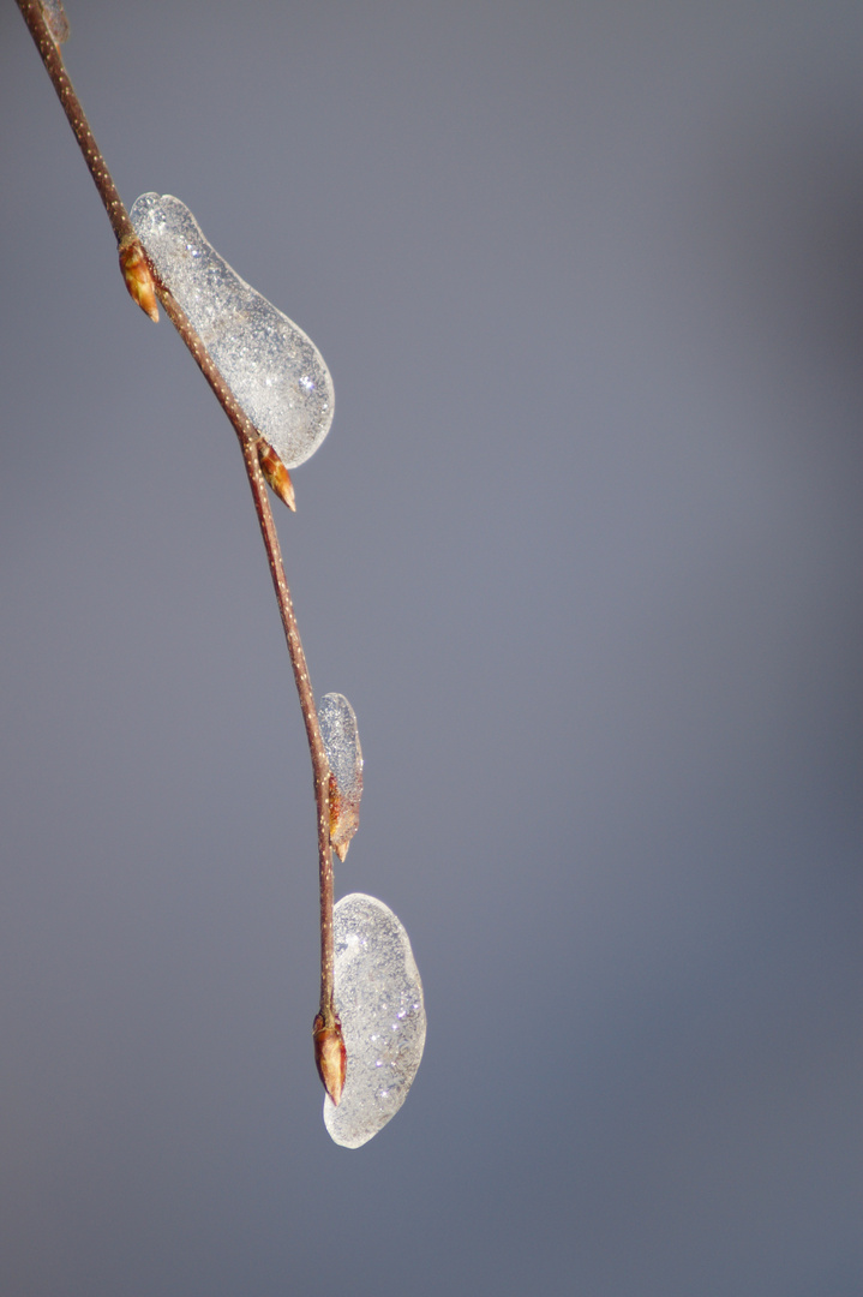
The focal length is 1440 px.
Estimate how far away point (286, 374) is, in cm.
8.6
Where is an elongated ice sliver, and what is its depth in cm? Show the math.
Location: (241, 330)
Edge pixels: (143, 193), (319, 444)
Size in the image = √((319 - 143)² + (444 - 193)²) = 307 px
True size ≈ 1.9 cm
Distance from the camera = focal length × true size / size in the image = 1440 × 1.9 / 307 = 8.9 cm
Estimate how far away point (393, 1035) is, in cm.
8.3
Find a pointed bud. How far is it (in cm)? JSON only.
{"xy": [330, 1056], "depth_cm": 6.9}
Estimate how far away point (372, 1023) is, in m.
0.084
